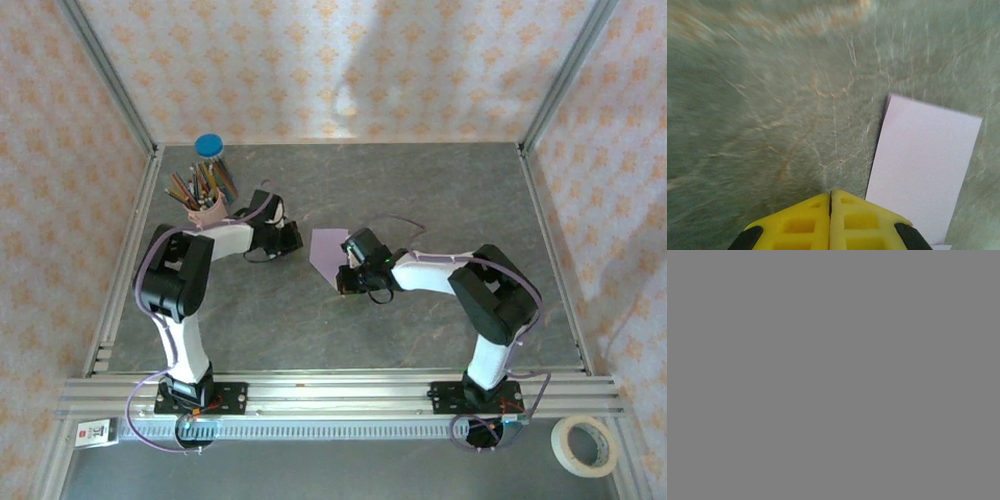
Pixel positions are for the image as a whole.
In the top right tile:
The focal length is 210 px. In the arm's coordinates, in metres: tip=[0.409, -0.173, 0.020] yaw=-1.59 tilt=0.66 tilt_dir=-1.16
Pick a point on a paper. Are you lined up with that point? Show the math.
Paper: pixel (922, 166)
Where the gripper would land if it went straight down: (826, 195)
Error right in the picture ≈ 0.076 m
Error up in the picture ≈ -0.004 m
Picture right, in the arm's axes = (cos(yaw), sin(yaw)) = (cos(-1.59), sin(-1.59)) = (-0.019, -1.000)
Picture up, in the arm's axes = (-sin(yaw), cos(yaw)) = (1.000, -0.019)
Move = error right × picture right + error up × picture up = 0.076 × (-0.019, -1.000) + (-0.004) × (1.000, -0.019) = (-0.005, -0.076) m
Goal = tip + move = (0.409, -0.173) + (-0.005, -0.076) = (0.404, -0.249) m
Length of the move = √((-0.005)² + (-0.076)²) = 0.076 m
Lined up (within 0.02 m)? 0.076 ≥ 0.02, so no
